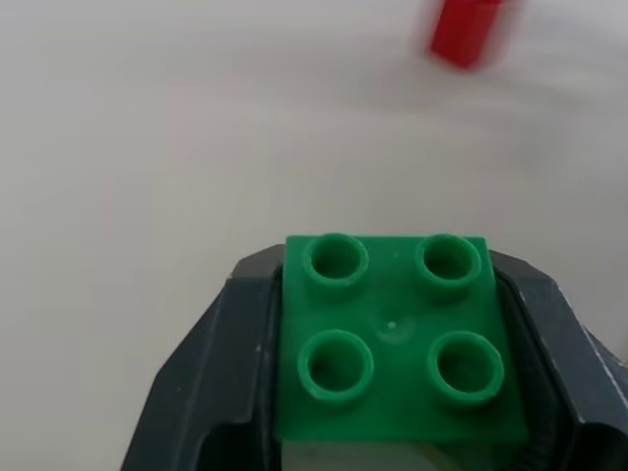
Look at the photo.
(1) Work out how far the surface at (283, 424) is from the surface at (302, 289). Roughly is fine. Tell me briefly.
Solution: Just about 2 centimetres.
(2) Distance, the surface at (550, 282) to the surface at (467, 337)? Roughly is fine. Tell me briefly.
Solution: Somewhere around 2 centimetres.
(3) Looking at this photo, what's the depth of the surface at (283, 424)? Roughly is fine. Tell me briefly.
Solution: It's 7 centimetres away.
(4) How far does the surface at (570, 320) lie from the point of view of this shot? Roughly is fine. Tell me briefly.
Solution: 7 centimetres, roughly.
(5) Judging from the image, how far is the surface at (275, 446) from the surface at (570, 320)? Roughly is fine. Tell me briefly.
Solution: It's about 4 centimetres.
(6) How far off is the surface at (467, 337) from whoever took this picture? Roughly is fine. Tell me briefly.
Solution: I'd estimate 7 centimetres.
